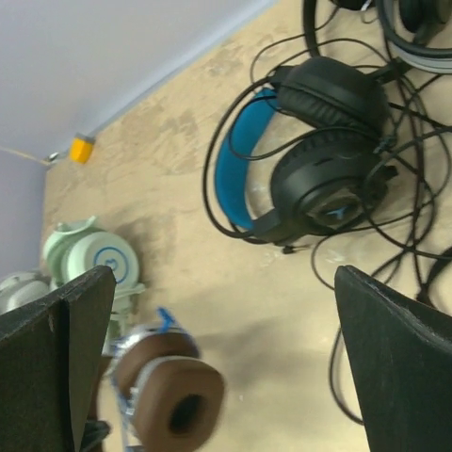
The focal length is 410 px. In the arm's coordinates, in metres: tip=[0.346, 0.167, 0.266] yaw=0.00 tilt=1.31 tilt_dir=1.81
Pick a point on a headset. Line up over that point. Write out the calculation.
Headset: at (330, 176)
Where the gripper would land: (433, 325)
Gap right in the picture: about -0.033 m
Gap up in the picture: about 0.110 m
Picture right, in the arm's axes = (cos(yaw), sin(yaw)) = (cos(0.00), sin(0.00)) = (1.000, 0.000)
Picture up, in the arm's axes = (-sin(yaw), cos(yaw)) = (0.000, 1.000)
Move = gap right * picture right + gap up * picture up = -0.033 * (1.000, 0.000) + 0.110 * (0.000, 1.000) = (-0.033, 0.110) m
New position = tip + move = (0.346, 0.167) + (-0.033, 0.110) = (0.313, 0.277) m
Distance to move = sqrt((-0.033)^2 + 0.110^2) = 0.115 m
Lined up already (within 0.02 m)? 0.115 >= 0.02, so no
